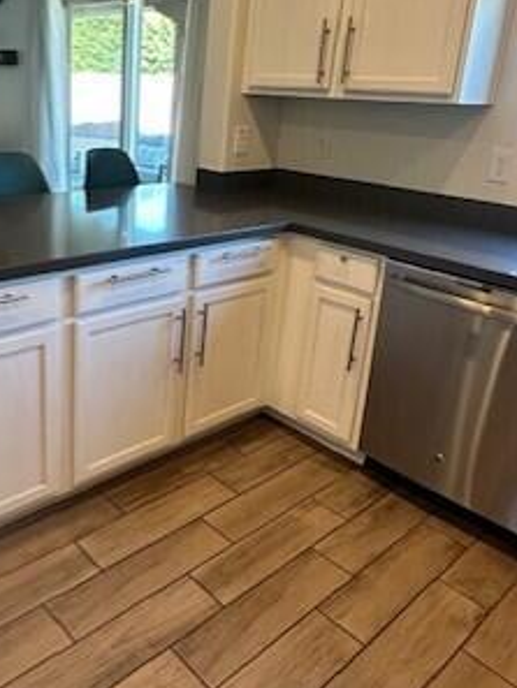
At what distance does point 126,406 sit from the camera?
2.12 m

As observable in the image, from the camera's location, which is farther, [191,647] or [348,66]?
[348,66]

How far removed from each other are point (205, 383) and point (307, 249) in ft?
2.13

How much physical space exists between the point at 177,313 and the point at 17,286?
2.14 feet

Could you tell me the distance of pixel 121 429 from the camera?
2.14 m

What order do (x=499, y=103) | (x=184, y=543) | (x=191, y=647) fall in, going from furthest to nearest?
(x=499, y=103) > (x=184, y=543) > (x=191, y=647)

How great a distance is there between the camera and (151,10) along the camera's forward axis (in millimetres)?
3661

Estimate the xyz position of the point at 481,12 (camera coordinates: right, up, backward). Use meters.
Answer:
(0.73, 1.13, -2.17)

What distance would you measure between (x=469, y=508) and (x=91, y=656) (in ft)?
4.26

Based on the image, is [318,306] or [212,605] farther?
[318,306]

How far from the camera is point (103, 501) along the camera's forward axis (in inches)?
86.0

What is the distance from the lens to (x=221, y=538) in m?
2.11

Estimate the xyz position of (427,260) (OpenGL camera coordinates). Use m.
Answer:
(0.52, 0.28, -2.13)

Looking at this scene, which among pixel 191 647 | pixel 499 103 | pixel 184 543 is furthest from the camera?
pixel 499 103

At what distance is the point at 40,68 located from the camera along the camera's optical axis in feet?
13.9

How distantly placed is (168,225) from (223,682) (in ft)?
4.51

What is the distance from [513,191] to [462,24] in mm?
645

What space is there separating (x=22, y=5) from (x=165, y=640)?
462 centimetres

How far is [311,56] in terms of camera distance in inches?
98.6

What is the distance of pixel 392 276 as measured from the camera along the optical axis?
2228 mm

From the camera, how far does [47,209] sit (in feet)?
7.37

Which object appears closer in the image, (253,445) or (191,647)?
(191,647)

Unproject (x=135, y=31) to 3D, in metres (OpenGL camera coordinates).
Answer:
(-0.80, 2.03, -3.79)
